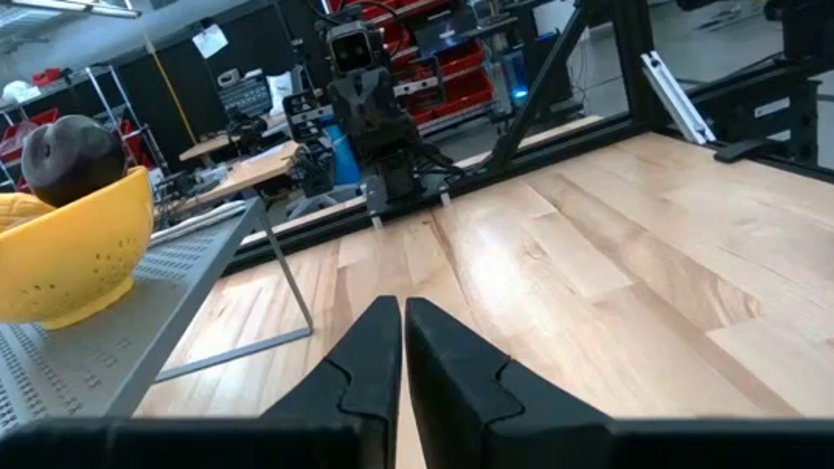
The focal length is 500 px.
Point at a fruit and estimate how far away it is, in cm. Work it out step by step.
Position in the image: (72, 151)
Edges: (56, 123), (88, 192)
Size in the image = √((88 − 56)² + (192 − 123)²) = 76 px
Actual size ≈ 4.7 cm
Depth = focal length × actual size ÷ size in the image = 500 × 4.7 ÷ 76 = 30.9 cm
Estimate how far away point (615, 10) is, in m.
0.66
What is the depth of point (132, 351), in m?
0.24
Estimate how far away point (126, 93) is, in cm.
486.3
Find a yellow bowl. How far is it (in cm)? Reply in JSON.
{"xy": [41, 272], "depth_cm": 27.7}
